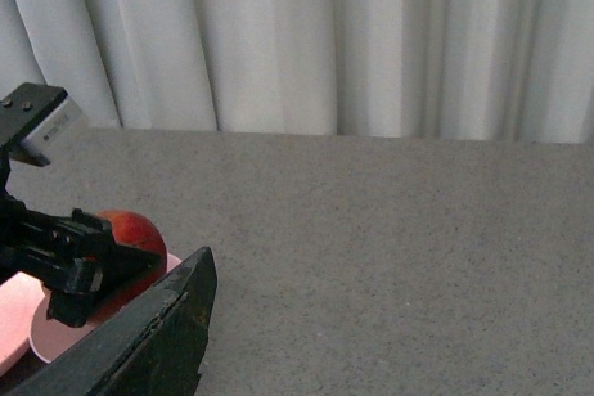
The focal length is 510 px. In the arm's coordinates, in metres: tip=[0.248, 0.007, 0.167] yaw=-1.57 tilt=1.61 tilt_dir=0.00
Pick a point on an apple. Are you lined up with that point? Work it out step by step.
Apple: pixel (130, 232)
Going straight down, the gripper lands: below the image
Offset right in the image ~ -0.183 m
Offset up in the image ~ 0.212 m
Image right, in the arm's axes = (cos(yaw), sin(yaw)) = (cos(-1.57), sin(-1.57)) = (0.001, -1.000)
Image up, in the arm's axes = (-sin(yaw), cos(yaw)) = (1.000, 0.001)
Move = offset right * image right + offset up * image up = -0.183 * (0.001, -1.000) + 0.212 * (1.000, 0.001) = (0.212, 0.183) m
Goal = tip + move = (0.248, 0.007) + (0.212, 0.183) = (0.460, 0.190) m
Distance to move = sqrt(0.212**2 + 0.183**2) = 0.280 m
Lined up (within 0.02 m)? 0.280 >= 0.02, so no
